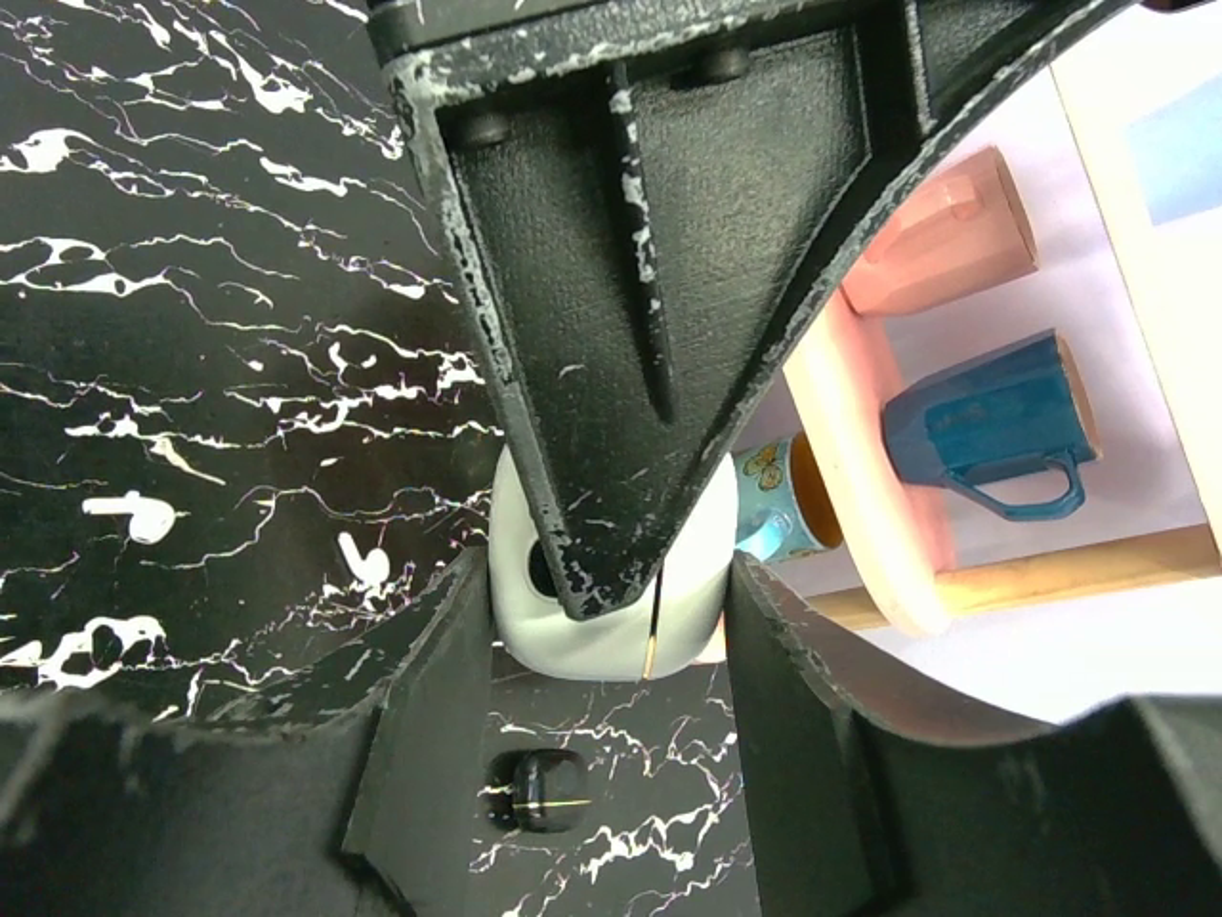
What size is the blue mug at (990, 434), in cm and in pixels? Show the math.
Actual span ≈ 10.3 cm
Endpoints: (964, 363), (1023, 521)
Span in pixels = sqrt((1023 - 964)^2 + (521 - 363)^2) = 169 px
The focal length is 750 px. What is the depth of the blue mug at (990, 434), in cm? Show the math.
Depth = focal length * actual span / span in pixels = 750 * 10.3 / 169 = 45.7 cm
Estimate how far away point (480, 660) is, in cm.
12.2
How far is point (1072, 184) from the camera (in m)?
0.528
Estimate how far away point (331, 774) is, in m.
0.060
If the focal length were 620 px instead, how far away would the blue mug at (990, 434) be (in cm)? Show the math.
Depth = focal length * actual span / span in pixels = 620 * 10.3 / 169 = 37.8 cm
